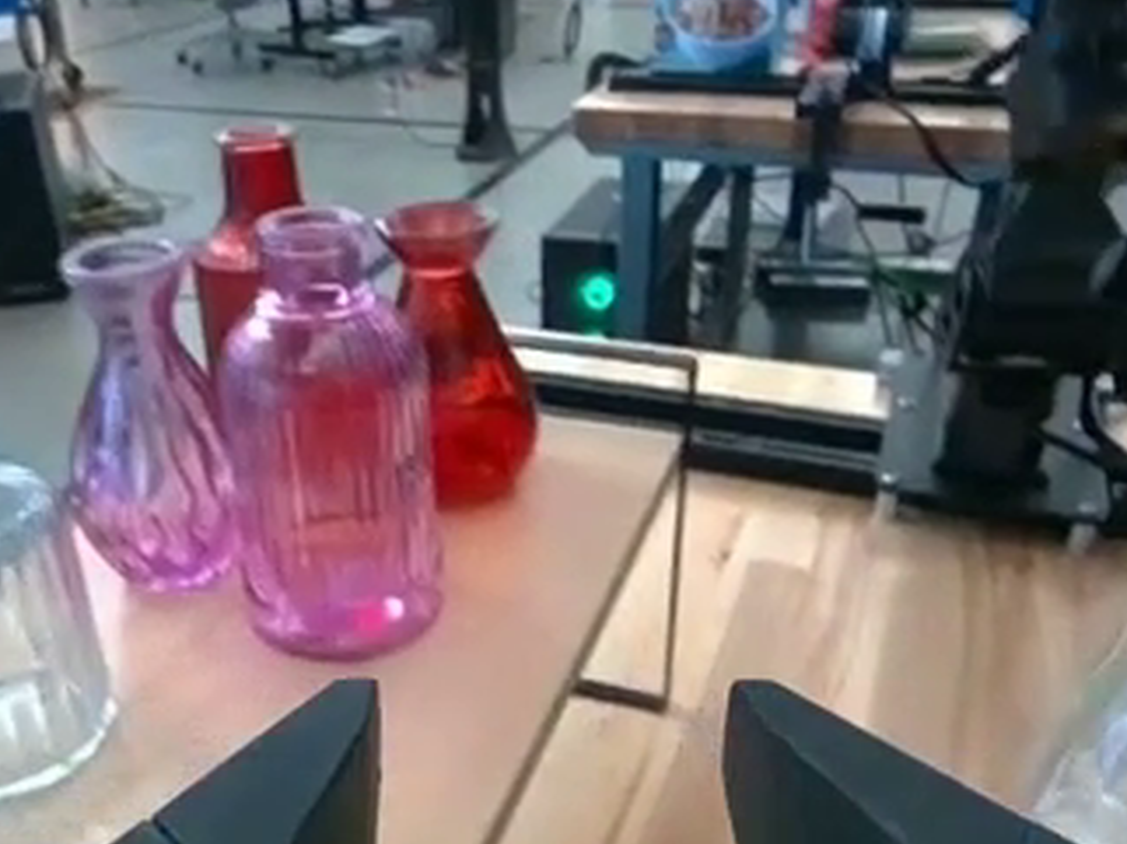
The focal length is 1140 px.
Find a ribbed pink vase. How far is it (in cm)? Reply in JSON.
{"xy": [152, 474], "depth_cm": 35.1}
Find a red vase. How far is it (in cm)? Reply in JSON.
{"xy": [439, 229], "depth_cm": 38.9}
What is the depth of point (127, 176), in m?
4.28
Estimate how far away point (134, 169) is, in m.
4.36
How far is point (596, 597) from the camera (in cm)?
37.3
